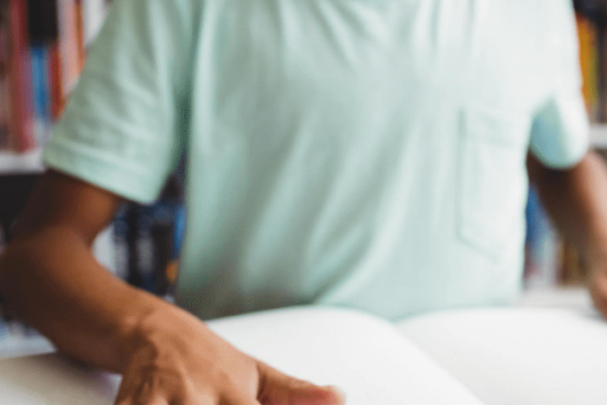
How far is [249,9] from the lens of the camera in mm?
836

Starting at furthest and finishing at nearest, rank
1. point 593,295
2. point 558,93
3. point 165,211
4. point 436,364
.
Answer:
1. point 165,211
2. point 558,93
3. point 593,295
4. point 436,364

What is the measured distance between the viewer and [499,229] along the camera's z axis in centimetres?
92

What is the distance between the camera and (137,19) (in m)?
0.80

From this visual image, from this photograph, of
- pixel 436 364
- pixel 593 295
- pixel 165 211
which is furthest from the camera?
pixel 165 211

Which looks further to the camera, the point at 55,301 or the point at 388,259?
the point at 388,259

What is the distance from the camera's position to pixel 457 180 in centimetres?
88

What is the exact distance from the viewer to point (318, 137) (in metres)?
0.83

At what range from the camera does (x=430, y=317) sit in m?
0.76

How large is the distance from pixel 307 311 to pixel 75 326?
0.18 m

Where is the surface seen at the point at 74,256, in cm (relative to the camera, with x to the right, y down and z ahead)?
(-18, 4, 70)

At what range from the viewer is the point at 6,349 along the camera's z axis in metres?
2.16

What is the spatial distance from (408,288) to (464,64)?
0.23m

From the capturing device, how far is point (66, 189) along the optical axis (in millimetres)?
770

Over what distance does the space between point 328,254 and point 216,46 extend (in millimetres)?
225

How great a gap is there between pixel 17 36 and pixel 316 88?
1455 mm

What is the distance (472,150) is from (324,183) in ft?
0.51

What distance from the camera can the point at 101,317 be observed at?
0.62 metres

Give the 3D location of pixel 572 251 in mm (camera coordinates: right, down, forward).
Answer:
(734, 135, 2372)

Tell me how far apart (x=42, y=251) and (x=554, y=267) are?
1.86 metres

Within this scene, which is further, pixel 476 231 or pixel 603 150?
pixel 603 150

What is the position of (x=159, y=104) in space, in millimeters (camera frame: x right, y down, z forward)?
(-130, -89, 797)

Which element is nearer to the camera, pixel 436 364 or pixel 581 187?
pixel 436 364
